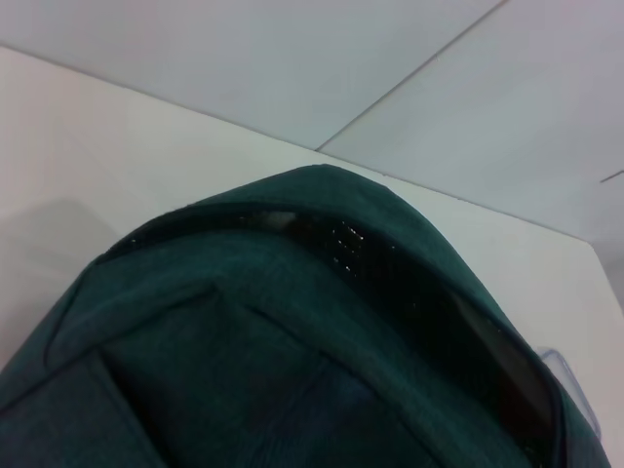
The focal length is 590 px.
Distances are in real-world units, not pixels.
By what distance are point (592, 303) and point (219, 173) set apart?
0.602 m

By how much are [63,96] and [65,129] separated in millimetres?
24

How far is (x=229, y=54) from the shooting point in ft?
1.258

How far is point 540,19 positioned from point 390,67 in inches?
4.22

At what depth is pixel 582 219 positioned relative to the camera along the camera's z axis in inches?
31.48

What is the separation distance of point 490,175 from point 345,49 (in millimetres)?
286

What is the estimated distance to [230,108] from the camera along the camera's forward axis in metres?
0.433

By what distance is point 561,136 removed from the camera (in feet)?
1.889

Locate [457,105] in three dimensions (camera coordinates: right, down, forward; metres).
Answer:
(0.125, -0.108, 0.493)

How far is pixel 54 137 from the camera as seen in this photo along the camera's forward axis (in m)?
0.333

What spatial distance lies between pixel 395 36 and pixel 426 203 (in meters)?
0.235

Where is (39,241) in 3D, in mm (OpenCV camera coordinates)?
(-133, 2, 299)

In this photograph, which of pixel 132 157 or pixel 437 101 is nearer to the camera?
pixel 132 157

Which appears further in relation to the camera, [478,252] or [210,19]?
[478,252]

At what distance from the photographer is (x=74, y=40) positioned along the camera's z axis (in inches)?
13.63

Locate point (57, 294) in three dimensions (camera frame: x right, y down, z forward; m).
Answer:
(-0.122, 0.028, 0.292)

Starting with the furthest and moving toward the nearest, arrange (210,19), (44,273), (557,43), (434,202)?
(434,202) > (557,43) > (210,19) > (44,273)

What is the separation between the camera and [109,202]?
0.340 m

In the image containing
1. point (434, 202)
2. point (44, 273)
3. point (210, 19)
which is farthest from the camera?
point (434, 202)

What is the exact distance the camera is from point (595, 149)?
2.029 feet

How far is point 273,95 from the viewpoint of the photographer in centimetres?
42.9

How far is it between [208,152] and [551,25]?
259 millimetres
